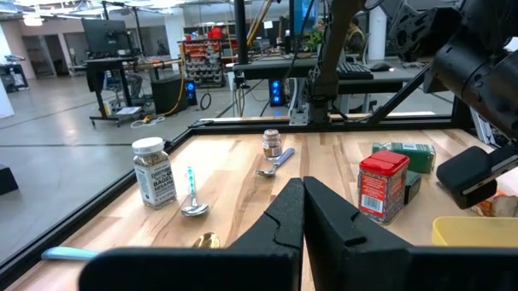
Gripper vs the light-blue handle seen at column 61, row 253 in the camera picture: move up or move down to point straight at it?
=> down
Horizontally speaking, is the metal spoon seen at column 265, row 172 right of the tool tip?
=> no
left or right for the light-blue handle seen at column 61, row 253
=> left
How far from the camera would you say the metal spoon seen at column 265, row 172 is?
=> 52.1 centimeters
How far is it, along the gripper's heading, from the fingertips to the small spice jar seen at column 150, row 160?
=> 29.2 centimeters
